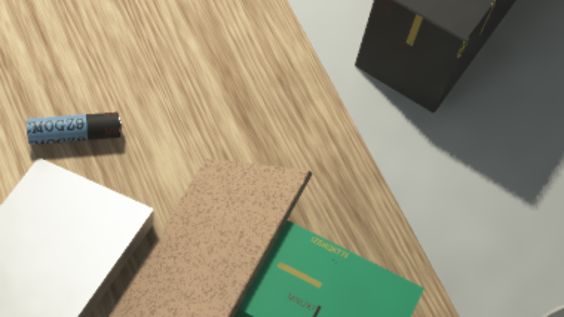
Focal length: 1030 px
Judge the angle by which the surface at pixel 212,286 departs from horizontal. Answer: 36 degrees.
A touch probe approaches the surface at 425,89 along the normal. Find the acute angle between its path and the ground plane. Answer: 0 degrees.
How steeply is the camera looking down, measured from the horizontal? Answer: 62 degrees.
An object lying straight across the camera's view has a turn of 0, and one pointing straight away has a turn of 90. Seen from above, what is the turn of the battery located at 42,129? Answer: 8 degrees.
